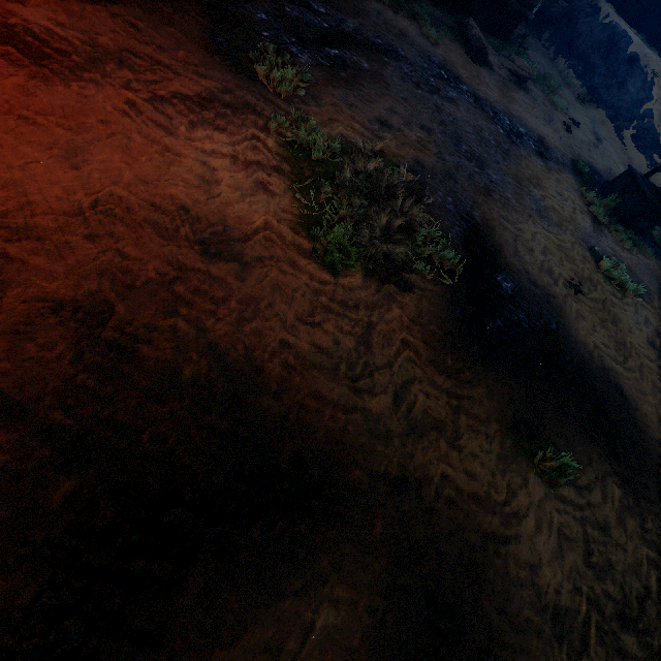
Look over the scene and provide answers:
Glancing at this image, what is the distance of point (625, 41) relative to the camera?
620 inches

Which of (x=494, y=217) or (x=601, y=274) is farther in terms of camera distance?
(x=601, y=274)

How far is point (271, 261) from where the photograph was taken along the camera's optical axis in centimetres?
341

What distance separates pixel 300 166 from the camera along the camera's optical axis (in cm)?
423

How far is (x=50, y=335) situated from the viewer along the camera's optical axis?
229cm

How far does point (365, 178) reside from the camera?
13.3 ft

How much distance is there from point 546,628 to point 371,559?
189 centimetres

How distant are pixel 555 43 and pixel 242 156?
21281 mm

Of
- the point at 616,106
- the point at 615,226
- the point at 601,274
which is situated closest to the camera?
the point at 601,274

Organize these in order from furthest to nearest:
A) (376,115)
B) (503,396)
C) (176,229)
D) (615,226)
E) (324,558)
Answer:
(615,226)
(376,115)
(503,396)
(176,229)
(324,558)

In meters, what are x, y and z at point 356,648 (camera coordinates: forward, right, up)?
(2.30, 0.18, -2.21)

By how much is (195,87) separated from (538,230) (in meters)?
6.40

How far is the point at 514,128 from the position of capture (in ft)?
29.9

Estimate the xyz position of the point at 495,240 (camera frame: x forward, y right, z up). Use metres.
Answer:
(5.63, 2.81, 1.54)

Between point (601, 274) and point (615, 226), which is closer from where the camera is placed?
point (601, 274)

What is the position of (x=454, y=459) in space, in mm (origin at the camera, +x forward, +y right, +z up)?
(3307, 1245, -1286)

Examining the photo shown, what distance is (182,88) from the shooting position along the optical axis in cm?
390

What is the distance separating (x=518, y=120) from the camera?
9.62 m

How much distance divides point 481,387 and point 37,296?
4294mm

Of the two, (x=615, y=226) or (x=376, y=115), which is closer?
(x=376, y=115)

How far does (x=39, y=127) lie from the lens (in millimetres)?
2904

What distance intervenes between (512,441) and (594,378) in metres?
2.57

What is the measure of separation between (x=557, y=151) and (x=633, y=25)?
20242 millimetres
